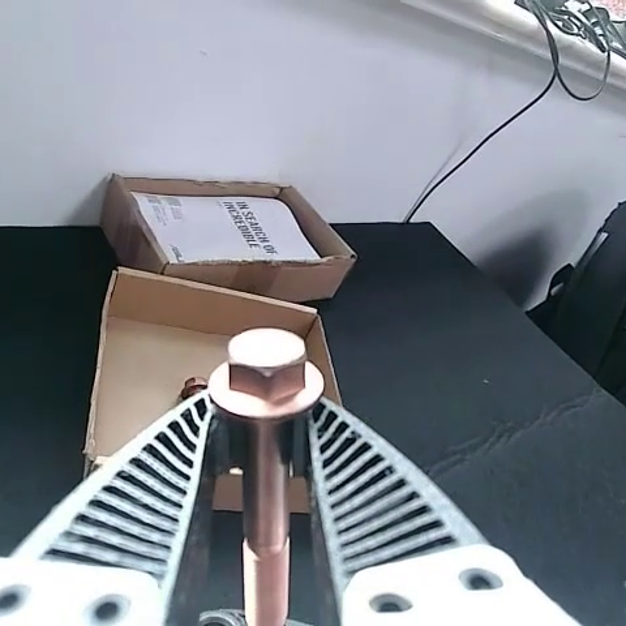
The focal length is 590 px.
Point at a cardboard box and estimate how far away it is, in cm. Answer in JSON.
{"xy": [294, 281], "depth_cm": 50.8}
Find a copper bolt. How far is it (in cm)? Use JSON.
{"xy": [268, 384], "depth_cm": 11.2}
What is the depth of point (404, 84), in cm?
58.0
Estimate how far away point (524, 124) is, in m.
0.736
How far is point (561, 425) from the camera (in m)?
0.589
